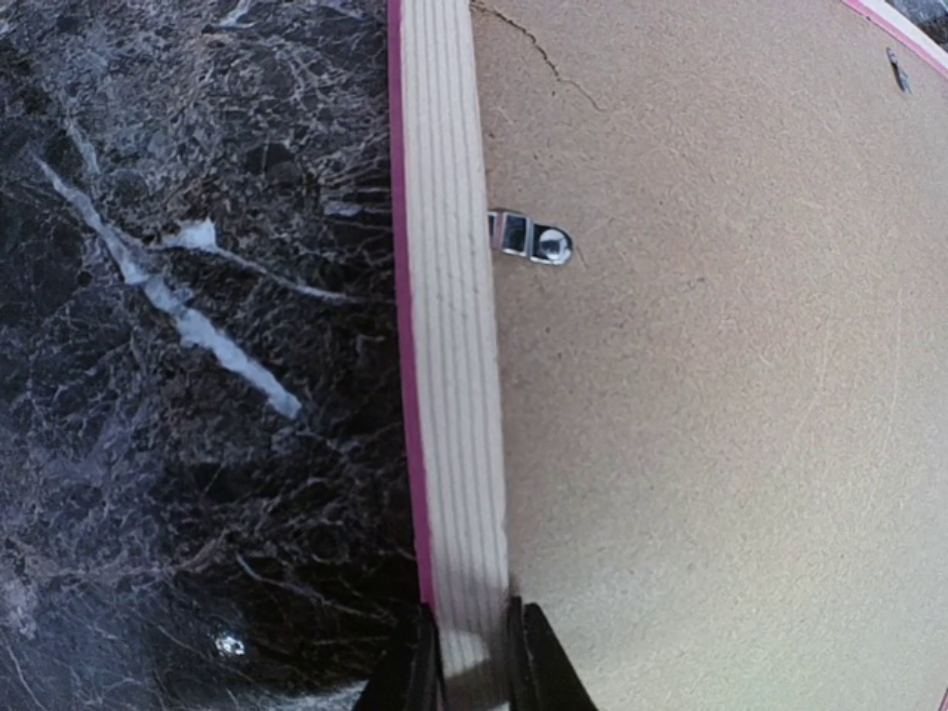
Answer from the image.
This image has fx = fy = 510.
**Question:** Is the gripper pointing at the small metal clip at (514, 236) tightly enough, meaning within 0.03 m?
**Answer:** No.

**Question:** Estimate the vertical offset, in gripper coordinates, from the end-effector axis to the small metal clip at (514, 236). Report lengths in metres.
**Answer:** Up 0.068 m.

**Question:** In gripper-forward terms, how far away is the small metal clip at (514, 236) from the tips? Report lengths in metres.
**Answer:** 0.040 m.

